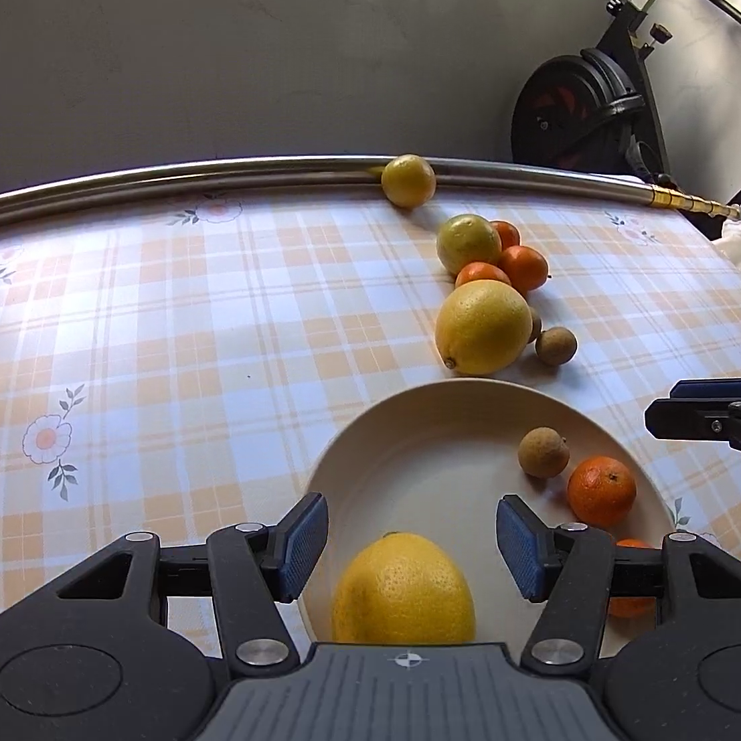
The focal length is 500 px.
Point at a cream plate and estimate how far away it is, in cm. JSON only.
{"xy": [352, 450], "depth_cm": 23.4}
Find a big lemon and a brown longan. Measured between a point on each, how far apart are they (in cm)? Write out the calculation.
Big lemon: at (403, 594), depth ≈ 16.0 cm
Brown longan: at (542, 453), depth ≈ 25.4 cm
Offset in the image plane ≈ 8.0 cm
Depth offset = 25.4 - 16.0 = 9.4 cm
Straight-line distance = sqrt(offset in the image plane^2 + depth offset^2) = sqrt(8.0^2 + 9.4^2) = 12.3 cm
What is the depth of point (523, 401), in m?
0.276
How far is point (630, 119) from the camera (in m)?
1.017
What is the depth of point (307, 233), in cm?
37.1
